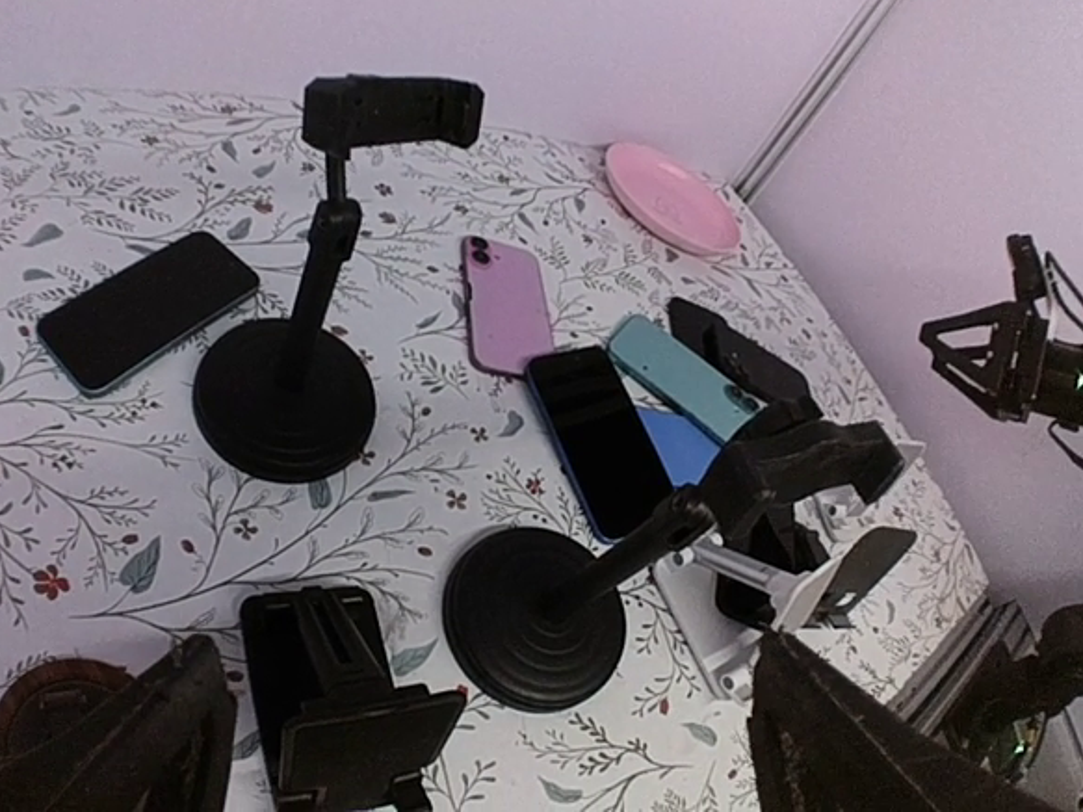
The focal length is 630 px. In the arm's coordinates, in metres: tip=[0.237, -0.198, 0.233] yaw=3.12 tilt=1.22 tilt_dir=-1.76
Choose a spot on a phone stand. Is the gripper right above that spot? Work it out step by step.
Phone stand: pixel (281, 389)
Going straight down, the gripper lands at: (320, 752)
Error right in the image ~ -0.039 m
Error up in the image ~ 0.201 m
Image right, in the arm's axes = (cos(yaw), sin(yaw)) = (cos(3.12), sin(3.12)) = (-1.000, 0.022)
Image up, in the arm's axes = (-sin(yaw), cos(yaw)) = (-0.022, -1.000)
Move = error right * image right + error up * image up = -0.039 * (-1.000, 0.022) + 0.201 * (-0.022, -1.000) = (0.035, -0.202) m
Target = tip + move = (0.237, -0.198) + (0.035, -0.202) = (0.272, -0.400) m
Distance to move = sqrt(0.035**2 + (-0.202)**2) = 0.205 m
Lined up (within 0.02 m)? 0.205 >= 0.02, so no
